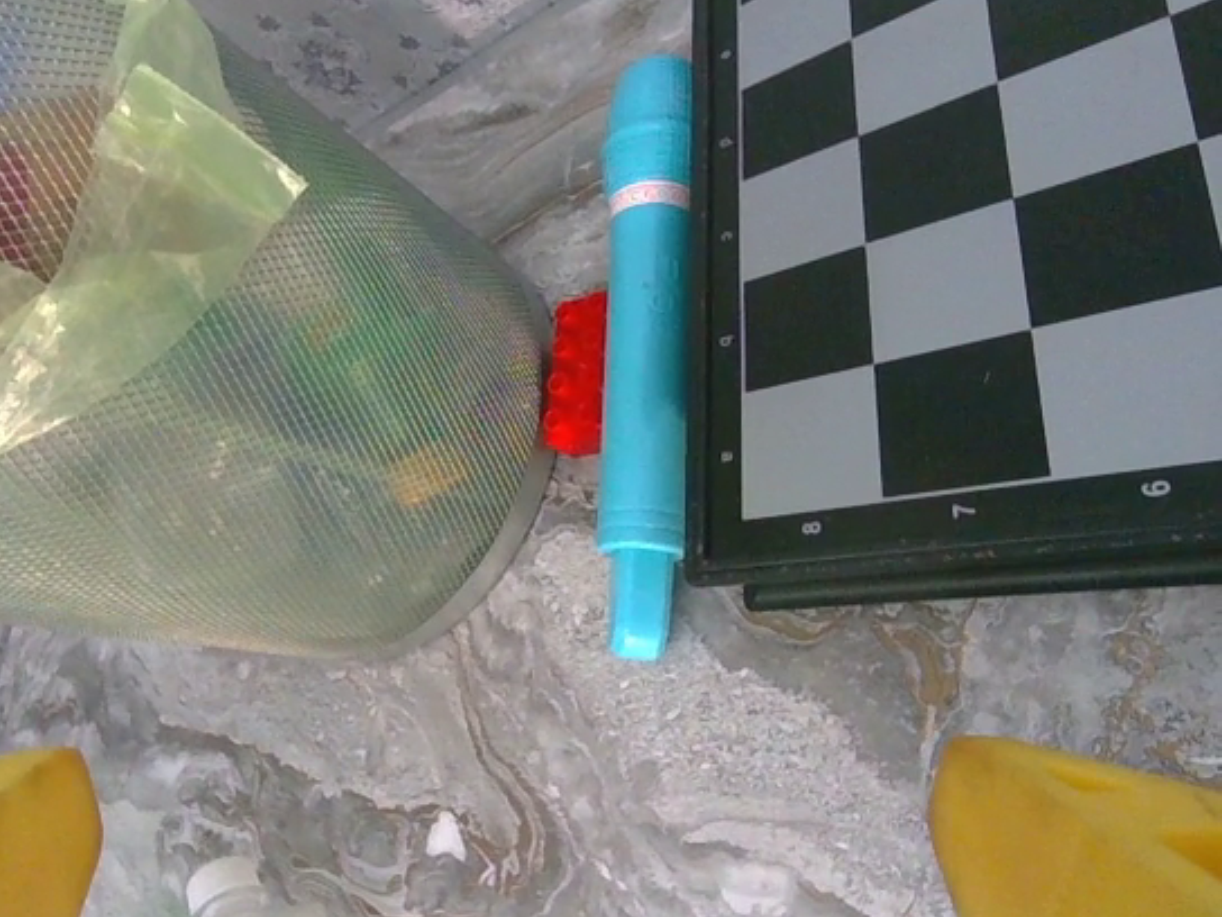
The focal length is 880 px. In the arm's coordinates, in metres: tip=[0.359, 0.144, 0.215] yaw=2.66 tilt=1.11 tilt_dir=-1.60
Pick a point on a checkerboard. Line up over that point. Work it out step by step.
Checkerboard: pixel (960, 189)
Going straight down, the gripper lands at: (1023, 856)
Offset right in the image ≈ 0.042 m (measured parallel to the ground, though from here the point appears left of the landing spot)
Offset up in the image ≈ 0.166 m
Image right, in the arm's axes = (cos(yaw), sin(yaw)) = (cos(2.66), sin(2.66)) = (-0.886, 0.463)
Image up, in the arm's axes = (-sin(yaw), cos(yaw)) = (-0.463, -0.886)
Move = offset right * image right + offset up * image up = 0.042 * (-0.886, 0.463) + 0.166 * (-0.463, -0.886) = (-0.114, -0.128) m
New position = tip + move = (0.359, 0.144) + (-0.114, -0.128) = (0.245, 0.016) m
Length of the move = sqrt((-0.114)^2 + (-0.128)^2) = 0.171 m
Lined up before moving (within 0.02 m)? 0.171 >= 0.02, so no
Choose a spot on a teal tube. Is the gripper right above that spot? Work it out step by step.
Teal tube: pixel (650, 126)
Going straight down, the gripper lands at: (1023, 856)
Offset right in the image ≈ -0.048 m
Offset up in the image ≈ 0.257 m
Image right, in the arm's axes = (cos(yaw), sin(yaw)) = (cos(2.66), sin(2.66)) = (-0.886, 0.463)
Image up, in the arm's axes = (-sin(yaw), cos(yaw)) = (-0.463, -0.886)
Move = offset right * image right + offset up * image up = -0.048 * (-0.886, 0.463) + 0.257 * (-0.463, -0.886) = (-0.076, -0.250) m
New position = tip + move = (0.359, 0.144) + (-0.076, -0.250) = (0.283, -0.106) m
Length of the move = sqrt((-0.076)^2 + (-0.250)^2) = 0.261 m
Lined up (within 0.02 m)? 0.261 >= 0.02, so no
